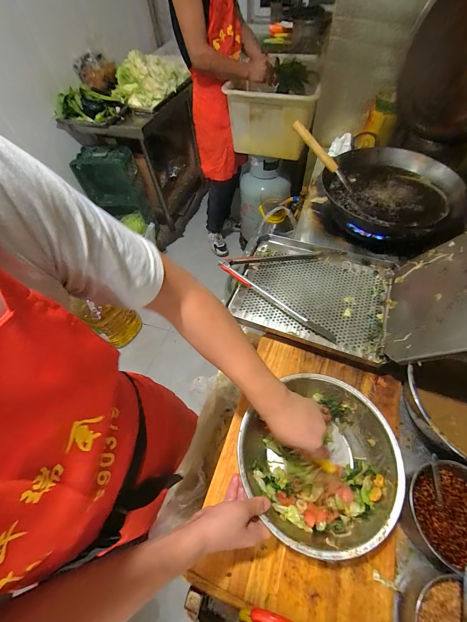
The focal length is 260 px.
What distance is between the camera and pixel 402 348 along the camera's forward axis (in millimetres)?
537

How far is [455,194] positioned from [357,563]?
0.990 meters

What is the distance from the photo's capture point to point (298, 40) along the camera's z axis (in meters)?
0.914

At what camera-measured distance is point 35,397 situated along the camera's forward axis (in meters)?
0.195

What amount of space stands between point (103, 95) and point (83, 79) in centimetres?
13.4

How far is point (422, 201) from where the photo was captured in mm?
810

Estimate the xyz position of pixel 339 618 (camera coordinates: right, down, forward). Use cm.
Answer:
(16.5, 48.0, 40.7)

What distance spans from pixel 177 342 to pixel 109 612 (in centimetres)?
139.5

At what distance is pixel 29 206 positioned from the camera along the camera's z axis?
0.586ft

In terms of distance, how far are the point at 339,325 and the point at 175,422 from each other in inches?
17.68

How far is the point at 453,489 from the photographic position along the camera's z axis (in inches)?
18.34

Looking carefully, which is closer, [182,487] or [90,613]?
[90,613]

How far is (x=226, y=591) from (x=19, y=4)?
1.957 metres

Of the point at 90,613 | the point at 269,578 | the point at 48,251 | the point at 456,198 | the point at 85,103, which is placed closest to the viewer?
the point at 48,251

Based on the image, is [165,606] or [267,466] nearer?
[267,466]

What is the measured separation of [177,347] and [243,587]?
1.289 metres

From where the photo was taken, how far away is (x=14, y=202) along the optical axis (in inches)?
6.71

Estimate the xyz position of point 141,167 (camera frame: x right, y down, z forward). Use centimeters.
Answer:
(-53.2, -83.3, 151.3)

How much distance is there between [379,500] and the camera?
1.426 ft

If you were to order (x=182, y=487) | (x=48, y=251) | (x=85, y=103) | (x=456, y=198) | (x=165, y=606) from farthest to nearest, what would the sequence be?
(x=85, y=103) > (x=165, y=606) > (x=456, y=198) > (x=182, y=487) > (x=48, y=251)

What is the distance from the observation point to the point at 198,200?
6.930ft

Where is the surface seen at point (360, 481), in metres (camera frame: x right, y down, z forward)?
(0.224, 0.302, 0.462)
